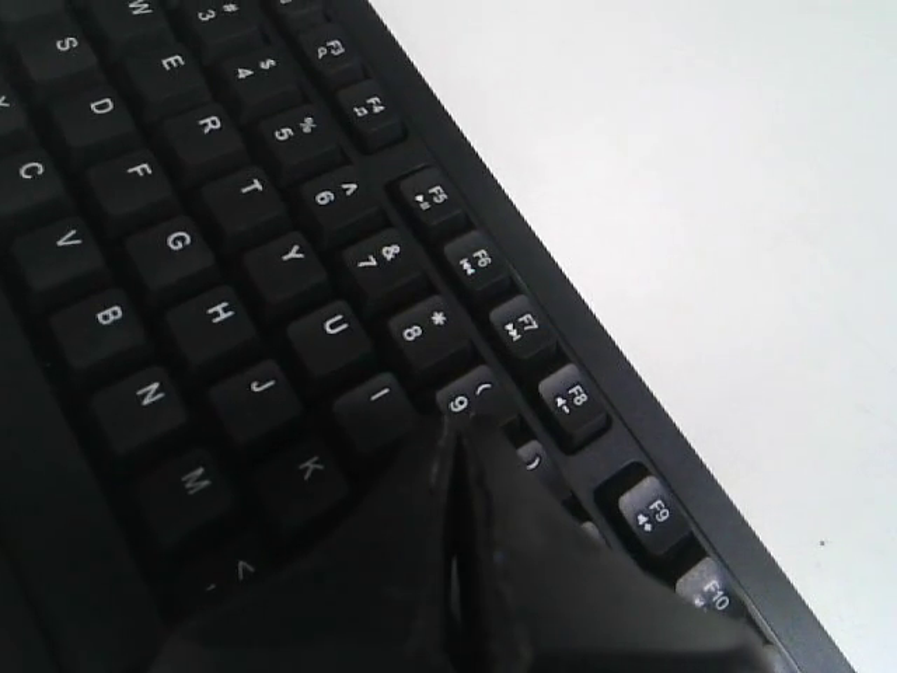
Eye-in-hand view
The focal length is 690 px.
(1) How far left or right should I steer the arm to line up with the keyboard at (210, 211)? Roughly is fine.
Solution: Left: 5 cm.
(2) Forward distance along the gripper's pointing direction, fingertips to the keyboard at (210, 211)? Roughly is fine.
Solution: Approximately 5 cm.
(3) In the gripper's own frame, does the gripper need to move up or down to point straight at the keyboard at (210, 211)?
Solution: Up.
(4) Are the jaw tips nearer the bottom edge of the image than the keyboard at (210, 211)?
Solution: Yes.
